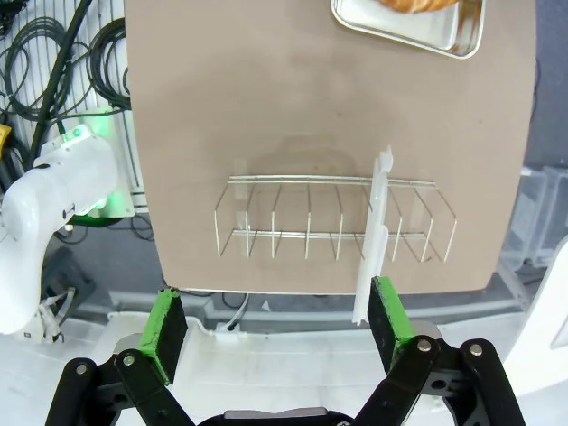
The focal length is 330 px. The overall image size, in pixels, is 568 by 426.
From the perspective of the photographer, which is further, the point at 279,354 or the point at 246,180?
the point at 279,354

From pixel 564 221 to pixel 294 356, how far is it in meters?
1.650

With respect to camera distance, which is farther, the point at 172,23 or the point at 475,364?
the point at 172,23

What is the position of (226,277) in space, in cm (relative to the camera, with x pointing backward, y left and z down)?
(-53.8, 9.7, 10.8)

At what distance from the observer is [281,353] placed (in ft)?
5.381

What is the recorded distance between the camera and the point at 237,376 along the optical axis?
151.8cm

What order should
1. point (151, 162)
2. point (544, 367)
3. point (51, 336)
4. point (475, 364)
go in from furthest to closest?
point (51, 336) > point (544, 367) > point (151, 162) > point (475, 364)

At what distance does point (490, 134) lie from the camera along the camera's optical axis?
1.321ft

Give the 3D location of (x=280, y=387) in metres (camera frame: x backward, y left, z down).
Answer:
(-1.459, 0.019, 0.859)

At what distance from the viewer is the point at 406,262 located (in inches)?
19.54

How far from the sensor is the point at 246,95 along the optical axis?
1.375 feet

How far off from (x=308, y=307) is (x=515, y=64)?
1687 millimetres

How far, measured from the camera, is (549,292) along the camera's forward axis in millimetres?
545

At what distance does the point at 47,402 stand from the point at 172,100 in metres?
1.942

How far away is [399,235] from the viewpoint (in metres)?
0.476

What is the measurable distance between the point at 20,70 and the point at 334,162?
0.729 metres

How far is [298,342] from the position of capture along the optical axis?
1.700 metres

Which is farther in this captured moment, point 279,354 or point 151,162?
point 279,354

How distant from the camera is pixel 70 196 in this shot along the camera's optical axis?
48.4 centimetres

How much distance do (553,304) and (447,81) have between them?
23.20 inches

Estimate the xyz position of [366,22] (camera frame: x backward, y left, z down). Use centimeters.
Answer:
(-36.4, -10.5, -24.6)

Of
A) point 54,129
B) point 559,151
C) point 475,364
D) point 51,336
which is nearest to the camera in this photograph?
point 475,364

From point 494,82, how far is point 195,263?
54.7 centimetres
